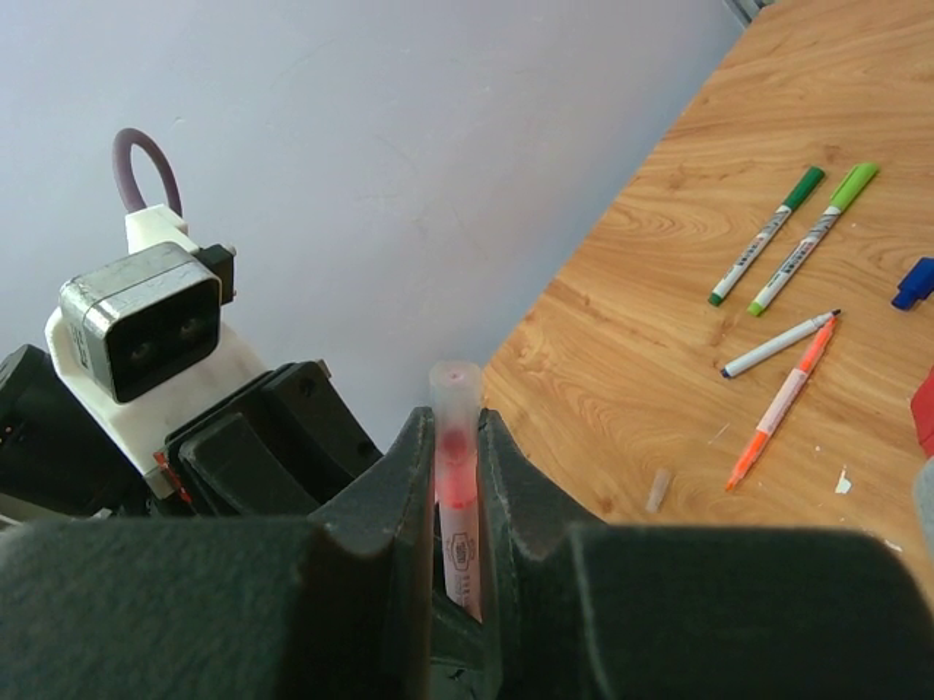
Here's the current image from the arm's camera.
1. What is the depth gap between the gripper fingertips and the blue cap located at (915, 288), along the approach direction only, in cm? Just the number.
16.5
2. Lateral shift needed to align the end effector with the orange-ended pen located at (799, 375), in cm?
right 22.7
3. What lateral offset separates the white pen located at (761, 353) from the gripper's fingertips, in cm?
right 22.1
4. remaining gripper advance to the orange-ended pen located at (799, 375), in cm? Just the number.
14.3
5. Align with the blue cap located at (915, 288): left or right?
right
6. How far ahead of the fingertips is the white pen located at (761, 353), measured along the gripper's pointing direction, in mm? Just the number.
178
